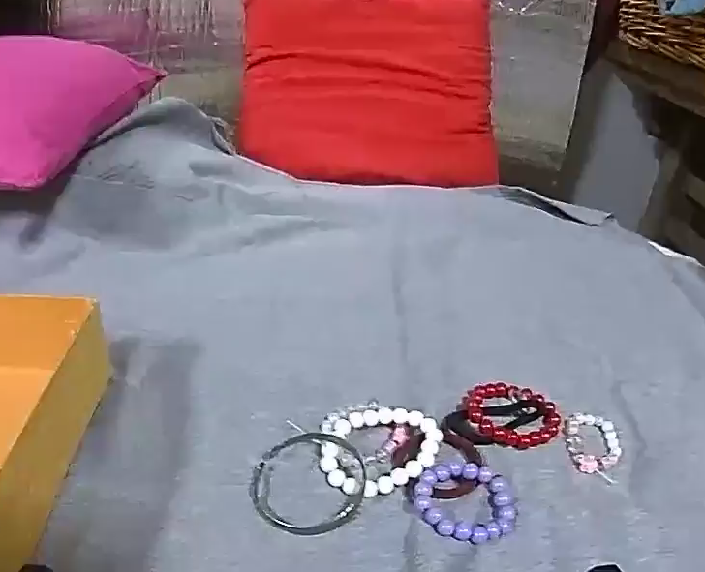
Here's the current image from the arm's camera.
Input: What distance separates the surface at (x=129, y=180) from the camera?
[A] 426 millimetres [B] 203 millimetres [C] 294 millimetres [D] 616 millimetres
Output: D
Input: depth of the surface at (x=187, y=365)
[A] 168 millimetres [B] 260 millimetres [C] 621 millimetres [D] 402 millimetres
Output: D
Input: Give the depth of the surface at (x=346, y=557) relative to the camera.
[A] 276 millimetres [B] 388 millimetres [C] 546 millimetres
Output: A
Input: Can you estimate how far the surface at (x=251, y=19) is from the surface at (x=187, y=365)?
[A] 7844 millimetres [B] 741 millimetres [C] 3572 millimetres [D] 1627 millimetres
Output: B
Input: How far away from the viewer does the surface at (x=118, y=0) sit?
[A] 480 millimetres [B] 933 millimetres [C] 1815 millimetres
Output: B
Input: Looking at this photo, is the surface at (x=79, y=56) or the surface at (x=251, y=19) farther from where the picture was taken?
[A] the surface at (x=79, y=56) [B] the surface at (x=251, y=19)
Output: B
